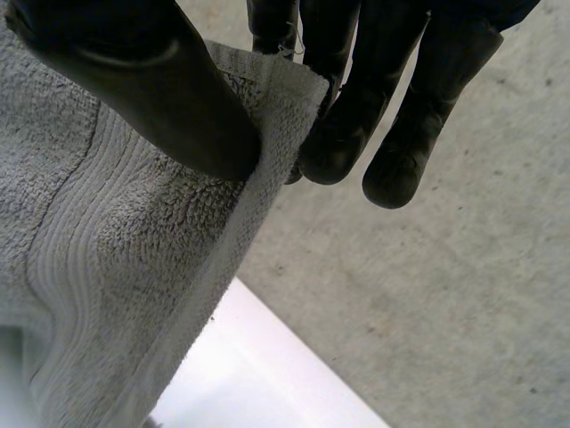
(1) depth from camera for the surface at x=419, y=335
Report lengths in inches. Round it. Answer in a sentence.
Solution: The depth at the surface at x=419, y=335 is 23 inches.
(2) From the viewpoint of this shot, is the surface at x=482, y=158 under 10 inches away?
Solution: Nope
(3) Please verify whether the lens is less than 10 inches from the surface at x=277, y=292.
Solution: Nope
